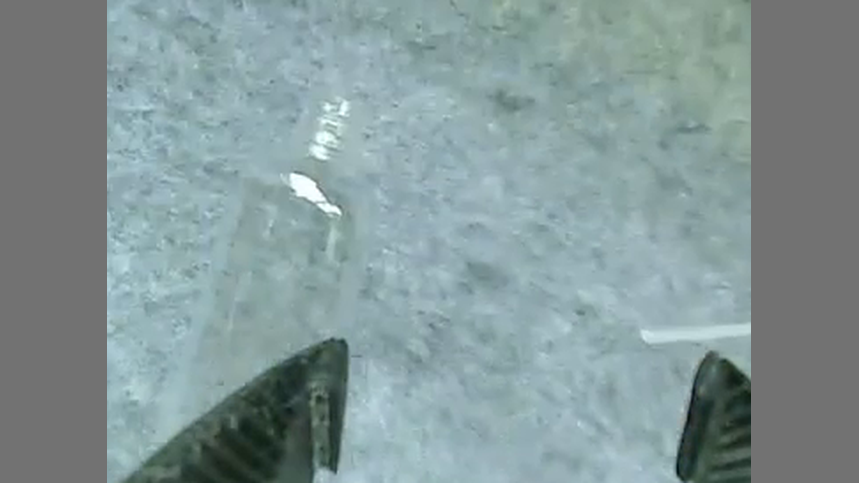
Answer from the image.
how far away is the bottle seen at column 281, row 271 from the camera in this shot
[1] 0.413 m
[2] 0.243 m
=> 2
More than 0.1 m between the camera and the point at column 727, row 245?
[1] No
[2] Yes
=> 2
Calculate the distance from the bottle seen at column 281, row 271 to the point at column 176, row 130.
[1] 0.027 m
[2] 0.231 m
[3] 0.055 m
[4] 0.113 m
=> 3
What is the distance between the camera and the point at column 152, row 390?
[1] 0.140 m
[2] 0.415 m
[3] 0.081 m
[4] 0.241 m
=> 4
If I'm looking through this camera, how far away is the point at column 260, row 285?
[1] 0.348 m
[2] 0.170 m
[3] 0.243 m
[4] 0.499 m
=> 3
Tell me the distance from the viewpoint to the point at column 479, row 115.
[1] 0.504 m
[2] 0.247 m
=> 2
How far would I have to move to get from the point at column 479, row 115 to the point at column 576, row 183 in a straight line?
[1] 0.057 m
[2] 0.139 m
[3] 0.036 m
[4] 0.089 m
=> 3
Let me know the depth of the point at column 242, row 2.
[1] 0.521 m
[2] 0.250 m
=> 2
